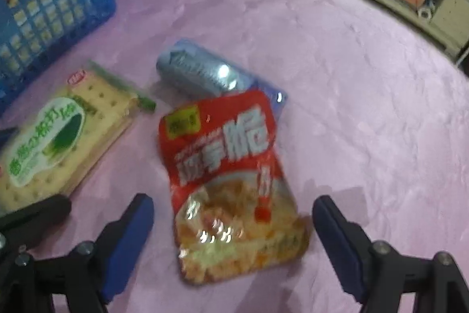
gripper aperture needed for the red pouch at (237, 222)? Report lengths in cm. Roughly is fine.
Approx. 6 centimeters.

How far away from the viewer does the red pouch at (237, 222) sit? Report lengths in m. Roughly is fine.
Approx. 0.12 meters.

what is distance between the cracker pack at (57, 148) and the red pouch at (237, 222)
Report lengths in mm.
Approx. 116 millimeters.

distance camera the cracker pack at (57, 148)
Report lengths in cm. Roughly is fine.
Approx. 12 centimeters.

